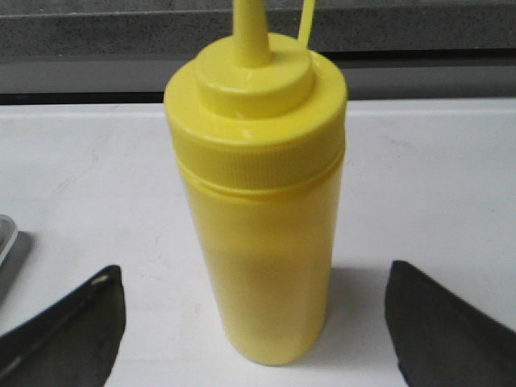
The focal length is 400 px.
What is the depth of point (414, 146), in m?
0.339
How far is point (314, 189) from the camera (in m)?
0.129
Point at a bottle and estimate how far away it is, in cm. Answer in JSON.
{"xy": [255, 108], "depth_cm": 11.3}
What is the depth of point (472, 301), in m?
0.242
